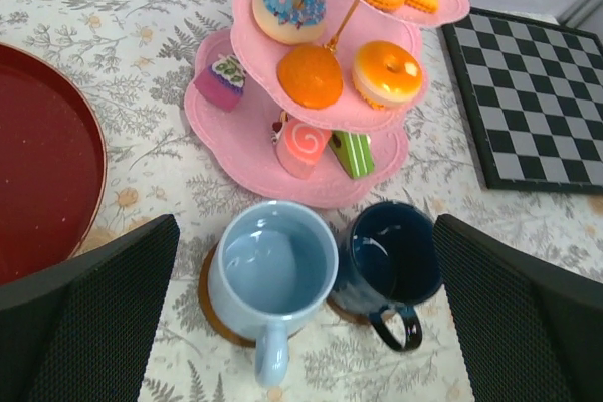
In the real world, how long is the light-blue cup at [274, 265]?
Around 0.115 m, longest side.
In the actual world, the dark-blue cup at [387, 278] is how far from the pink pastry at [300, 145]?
Close to 0.158 m.
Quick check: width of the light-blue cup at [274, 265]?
It's about 0.082 m across.
